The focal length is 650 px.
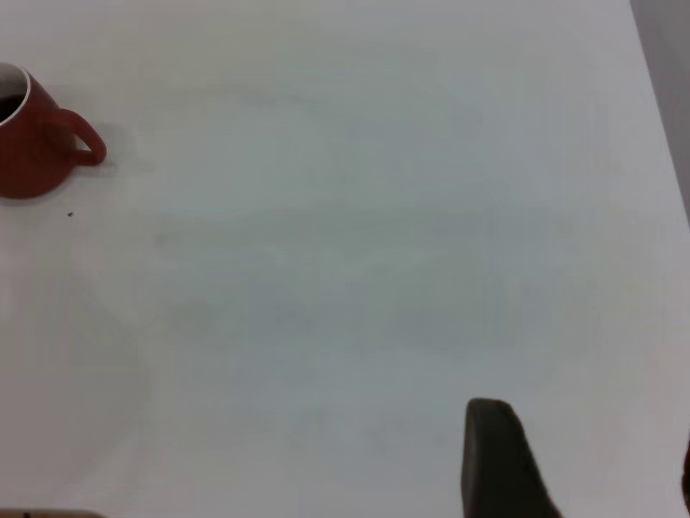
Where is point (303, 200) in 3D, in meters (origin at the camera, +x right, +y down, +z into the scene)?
(-0.028, -0.050, 0.510)

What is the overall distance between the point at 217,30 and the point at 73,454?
1.256 ft

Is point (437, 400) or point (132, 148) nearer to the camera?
point (437, 400)

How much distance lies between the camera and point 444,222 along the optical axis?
49.8 cm

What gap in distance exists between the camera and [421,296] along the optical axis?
1.539 ft

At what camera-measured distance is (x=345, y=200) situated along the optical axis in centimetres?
51.0

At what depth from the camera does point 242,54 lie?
0.585 meters

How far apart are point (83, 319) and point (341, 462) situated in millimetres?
207

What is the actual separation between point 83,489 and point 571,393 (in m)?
0.317

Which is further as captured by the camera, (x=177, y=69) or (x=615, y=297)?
(x=177, y=69)

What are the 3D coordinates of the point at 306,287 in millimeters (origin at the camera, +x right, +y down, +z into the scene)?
(-23, 17, 474)

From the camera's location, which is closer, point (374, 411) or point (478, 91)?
point (374, 411)

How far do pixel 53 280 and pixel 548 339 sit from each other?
354 millimetres

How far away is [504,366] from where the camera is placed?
1.455 feet

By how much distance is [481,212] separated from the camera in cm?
50.2

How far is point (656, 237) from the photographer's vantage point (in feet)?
1.605

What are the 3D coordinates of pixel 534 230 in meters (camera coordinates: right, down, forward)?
(0.146, -0.026, 0.494)

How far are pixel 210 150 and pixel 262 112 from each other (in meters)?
0.056

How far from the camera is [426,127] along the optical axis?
1.779 feet

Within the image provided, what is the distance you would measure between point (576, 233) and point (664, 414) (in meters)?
0.141

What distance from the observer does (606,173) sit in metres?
0.518
